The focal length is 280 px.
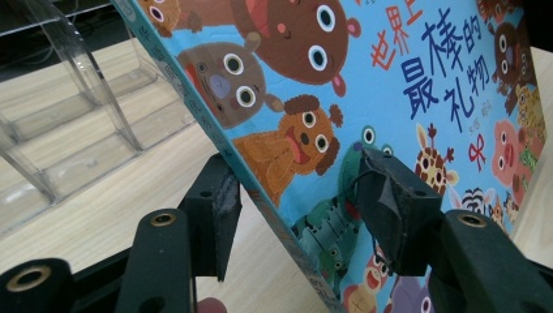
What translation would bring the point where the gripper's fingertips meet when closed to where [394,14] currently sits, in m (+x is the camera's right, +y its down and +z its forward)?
(0.040, -0.067, 0.008)

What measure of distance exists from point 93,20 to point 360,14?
2.351 metres

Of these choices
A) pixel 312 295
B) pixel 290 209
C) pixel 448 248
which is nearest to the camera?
pixel 448 248

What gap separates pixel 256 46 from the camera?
0.079m

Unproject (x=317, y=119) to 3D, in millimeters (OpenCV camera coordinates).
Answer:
(13, -11, 89)

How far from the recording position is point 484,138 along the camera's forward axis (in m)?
0.177

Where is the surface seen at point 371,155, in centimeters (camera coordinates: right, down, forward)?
(3.2, 0.0, 9.3)

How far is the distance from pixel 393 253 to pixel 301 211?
0.086ft

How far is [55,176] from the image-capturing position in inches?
9.99

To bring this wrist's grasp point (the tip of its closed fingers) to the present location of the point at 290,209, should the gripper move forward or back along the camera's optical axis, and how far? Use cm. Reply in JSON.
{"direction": "back", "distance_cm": 3.2}

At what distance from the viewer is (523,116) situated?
0.718 feet

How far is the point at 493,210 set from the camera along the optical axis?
0.605ft

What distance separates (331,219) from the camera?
8.9 centimetres

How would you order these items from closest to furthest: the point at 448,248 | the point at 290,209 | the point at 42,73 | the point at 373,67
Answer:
1. the point at 448,248
2. the point at 290,209
3. the point at 373,67
4. the point at 42,73

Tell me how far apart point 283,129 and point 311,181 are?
1.8 centimetres

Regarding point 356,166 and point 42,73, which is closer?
point 356,166

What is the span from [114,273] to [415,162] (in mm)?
118

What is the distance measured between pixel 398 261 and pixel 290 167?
3.7 cm

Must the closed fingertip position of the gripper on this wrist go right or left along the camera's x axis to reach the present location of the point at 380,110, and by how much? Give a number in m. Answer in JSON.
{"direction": "right", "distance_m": 0.029}

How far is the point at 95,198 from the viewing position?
240 mm

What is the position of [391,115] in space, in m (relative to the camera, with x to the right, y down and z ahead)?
(0.046, -0.016, 0.111)

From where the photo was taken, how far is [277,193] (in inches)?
3.09

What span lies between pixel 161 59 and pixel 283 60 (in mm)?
34

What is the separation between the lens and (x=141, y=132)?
0.956 ft

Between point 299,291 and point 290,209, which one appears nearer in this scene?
point 290,209

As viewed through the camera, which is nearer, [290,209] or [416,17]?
[290,209]

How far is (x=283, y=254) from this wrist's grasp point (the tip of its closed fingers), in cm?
11.8
